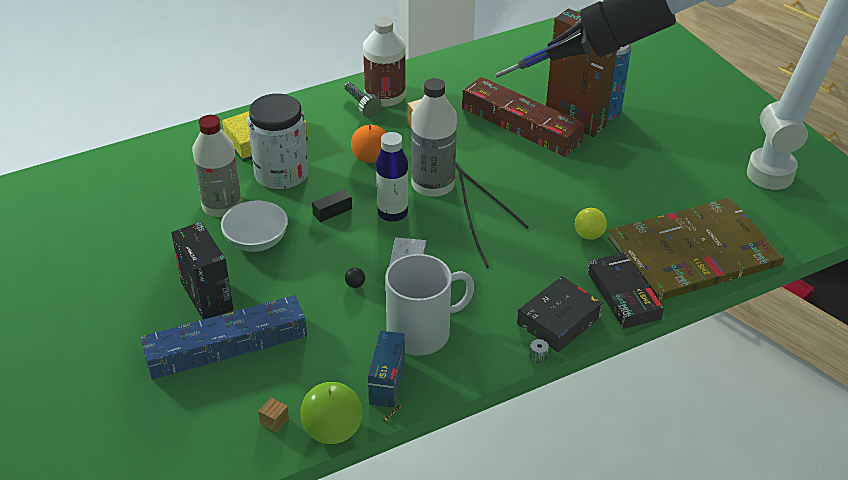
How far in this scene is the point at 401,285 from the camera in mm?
1492

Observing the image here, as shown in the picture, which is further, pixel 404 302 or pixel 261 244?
pixel 261 244

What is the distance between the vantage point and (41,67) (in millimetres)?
3366

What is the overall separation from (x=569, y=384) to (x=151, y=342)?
1249 millimetres

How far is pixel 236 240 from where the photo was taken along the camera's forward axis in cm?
162.5

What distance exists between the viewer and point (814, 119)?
2467mm

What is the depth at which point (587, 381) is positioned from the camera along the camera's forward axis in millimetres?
2486

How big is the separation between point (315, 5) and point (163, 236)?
213.0 cm

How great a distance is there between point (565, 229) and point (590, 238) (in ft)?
0.157

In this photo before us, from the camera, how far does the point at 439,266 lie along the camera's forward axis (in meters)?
1.462

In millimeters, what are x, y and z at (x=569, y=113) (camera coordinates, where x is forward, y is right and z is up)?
(1824, 235, 204)

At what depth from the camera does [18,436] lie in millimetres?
1375

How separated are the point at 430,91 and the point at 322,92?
13.99 inches

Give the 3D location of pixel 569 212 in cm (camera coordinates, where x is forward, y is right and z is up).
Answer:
(168.5, 21.7, 4.1)

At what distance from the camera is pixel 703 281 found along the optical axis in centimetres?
156.0

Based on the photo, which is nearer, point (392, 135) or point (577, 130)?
point (392, 135)

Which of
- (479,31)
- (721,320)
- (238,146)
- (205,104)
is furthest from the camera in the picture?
(479,31)
